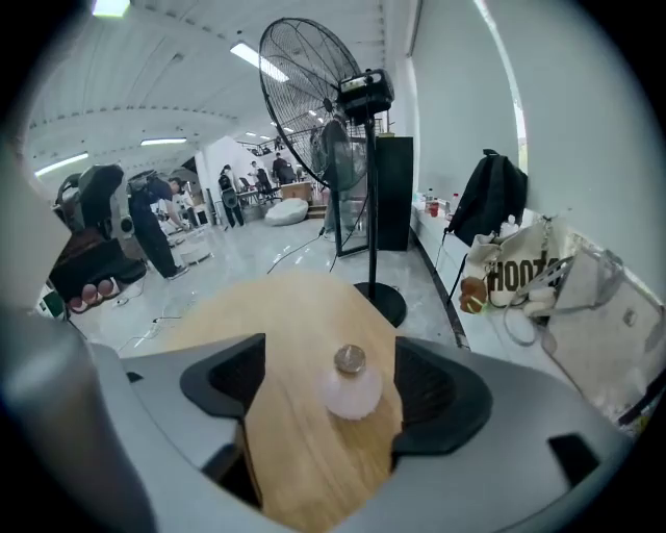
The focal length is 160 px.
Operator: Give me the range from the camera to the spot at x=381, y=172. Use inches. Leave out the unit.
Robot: 52.0
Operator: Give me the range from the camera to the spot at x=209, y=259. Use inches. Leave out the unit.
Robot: 80.5
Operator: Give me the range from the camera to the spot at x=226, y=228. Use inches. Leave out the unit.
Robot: 145.2
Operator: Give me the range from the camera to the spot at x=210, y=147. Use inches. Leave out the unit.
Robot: 150.1
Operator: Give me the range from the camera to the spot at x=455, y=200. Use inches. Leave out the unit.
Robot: 35.8
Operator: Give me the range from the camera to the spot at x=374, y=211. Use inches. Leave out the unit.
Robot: 27.4
